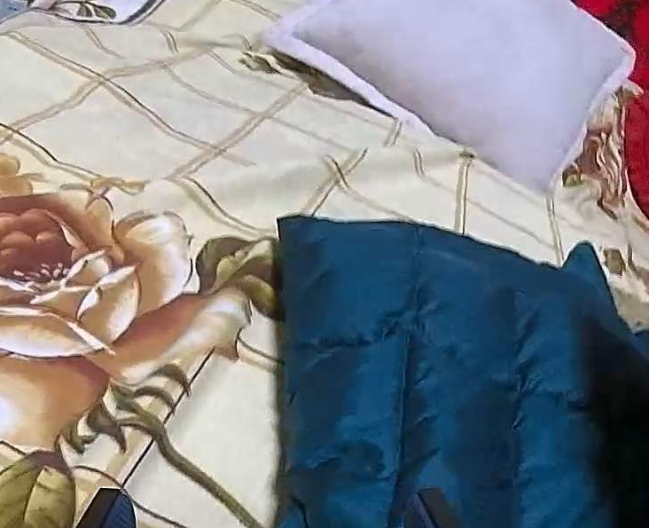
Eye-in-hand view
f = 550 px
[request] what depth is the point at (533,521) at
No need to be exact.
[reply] Somewhere near 7 inches.
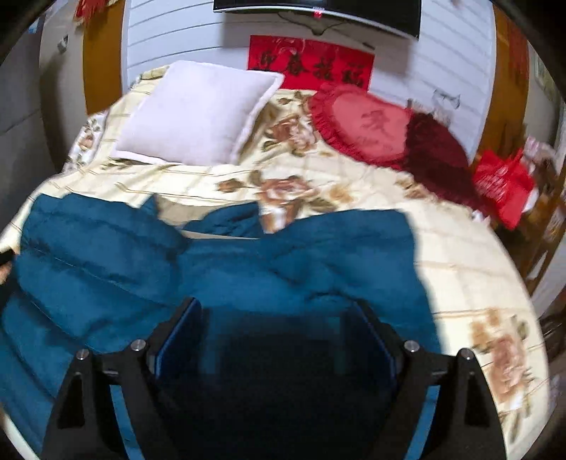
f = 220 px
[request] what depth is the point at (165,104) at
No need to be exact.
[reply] Somewhere near 18 inches.
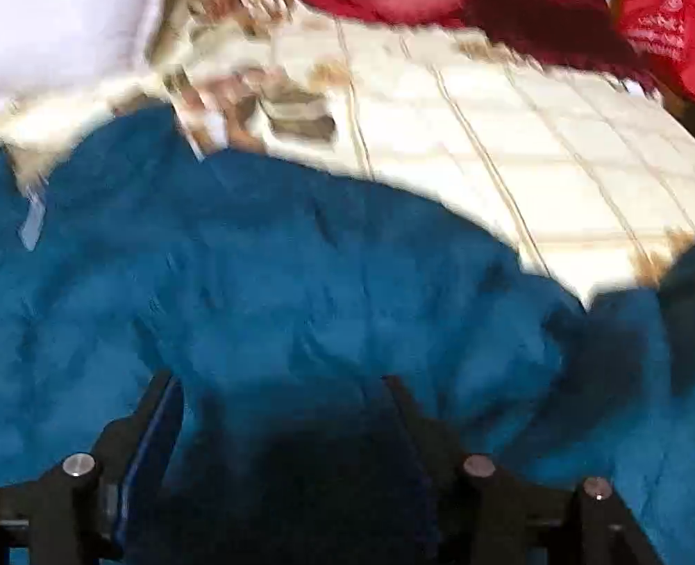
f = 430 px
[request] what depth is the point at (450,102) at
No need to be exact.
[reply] Somewhere near 15 inches.
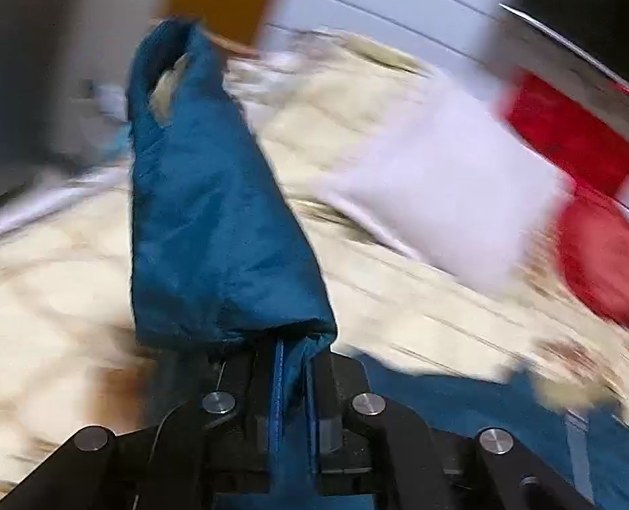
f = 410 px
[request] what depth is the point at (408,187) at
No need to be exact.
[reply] Somewhere near 26 inches.
